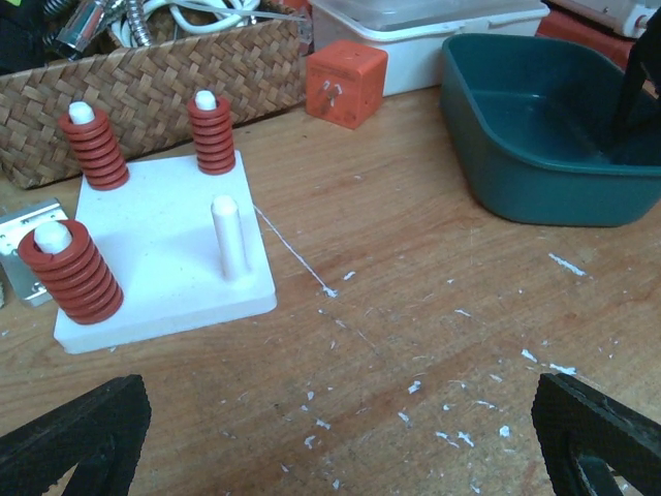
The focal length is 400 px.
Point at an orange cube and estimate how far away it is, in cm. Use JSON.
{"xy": [346, 84], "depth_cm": 37.2}
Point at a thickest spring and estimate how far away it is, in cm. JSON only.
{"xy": [71, 271], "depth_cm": 18.9}
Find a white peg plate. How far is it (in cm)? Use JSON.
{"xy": [156, 259], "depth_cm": 25.2}
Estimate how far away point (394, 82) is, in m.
0.436
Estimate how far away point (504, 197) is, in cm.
30.2
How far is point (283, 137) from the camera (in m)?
0.384
